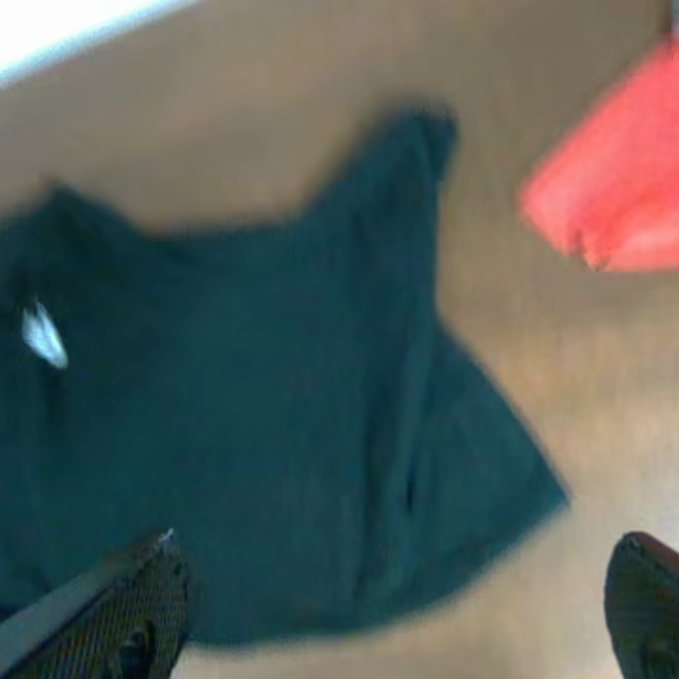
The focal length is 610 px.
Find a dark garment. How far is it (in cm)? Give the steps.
Pixel: (255, 408)
Edge pixels: (175, 236), (262, 637)
Size in pixels = sqrt((262 - 175)^2 + (637 - 236)^2) = 410 px
True size ≈ 32.7 cm
Depth = focal length * true size / size in pixels = 610 * 32.7 / 410 = 48.7 cm
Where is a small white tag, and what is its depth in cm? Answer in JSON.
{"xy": [42, 336], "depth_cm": 52.7}
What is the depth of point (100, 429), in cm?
49.8
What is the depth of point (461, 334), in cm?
45.4
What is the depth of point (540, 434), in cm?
42.8
